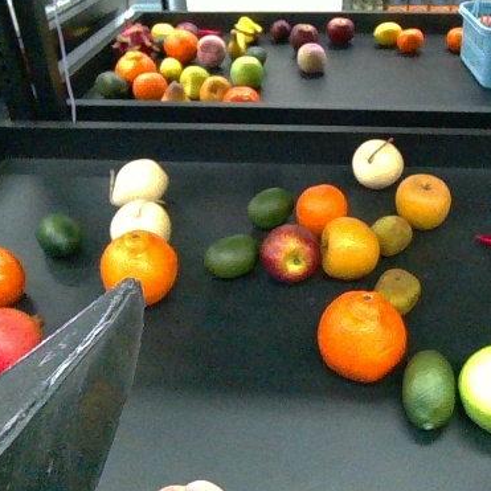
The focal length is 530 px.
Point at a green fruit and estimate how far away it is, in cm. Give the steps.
Pixel: (428, 387)
Endpoints: (428, 351), (428, 430)
Size in pixels = 430 - 351 = 79 px
Actual size ≈ 7.9 cm
Depth = focal length * actual size / size in pixels = 530 * 7.9 / 79 = 53.0 cm
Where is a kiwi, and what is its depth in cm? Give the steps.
Pixel: (399, 289)
Endpoints: (383, 273), (416, 303)
Size in pixels = sqrt((416 - 383)^2 + (303 - 273)^2) = 45 px
Actual size ≈ 5.6 cm
Depth = focal length * actual size / size in pixels = 530 * 5.6 / 45 = 66.0 cm
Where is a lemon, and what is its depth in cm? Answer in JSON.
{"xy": [350, 248], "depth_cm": 70.3}
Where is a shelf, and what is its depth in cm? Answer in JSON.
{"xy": [219, 400], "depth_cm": 57.1}
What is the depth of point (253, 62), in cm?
130.3
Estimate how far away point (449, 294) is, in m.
0.710
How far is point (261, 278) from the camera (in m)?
0.733
